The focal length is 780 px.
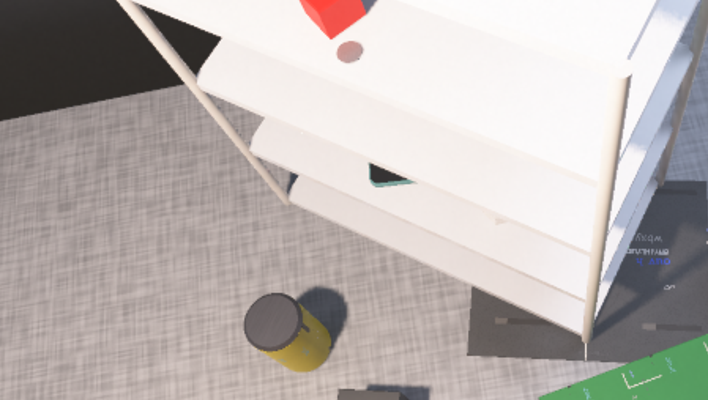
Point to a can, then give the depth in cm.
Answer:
[287,333], 85.0 cm

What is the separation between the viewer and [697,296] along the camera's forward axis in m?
0.869

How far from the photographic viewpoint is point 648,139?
2.152 ft

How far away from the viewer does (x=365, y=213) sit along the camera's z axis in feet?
3.303

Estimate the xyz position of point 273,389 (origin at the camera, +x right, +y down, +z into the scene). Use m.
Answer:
(-0.095, 0.230, 0.956)

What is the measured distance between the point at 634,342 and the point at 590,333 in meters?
0.071

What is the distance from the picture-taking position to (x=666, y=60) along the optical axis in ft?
1.735

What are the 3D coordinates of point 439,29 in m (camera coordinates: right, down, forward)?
(0.064, -0.128, 0.585)

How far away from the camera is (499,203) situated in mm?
666

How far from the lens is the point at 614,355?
34.13 inches

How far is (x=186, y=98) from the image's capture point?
1165 mm

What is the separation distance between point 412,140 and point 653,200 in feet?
1.279

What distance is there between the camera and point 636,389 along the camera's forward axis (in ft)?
2.606

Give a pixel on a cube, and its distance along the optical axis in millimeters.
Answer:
[330, 2], 574 millimeters
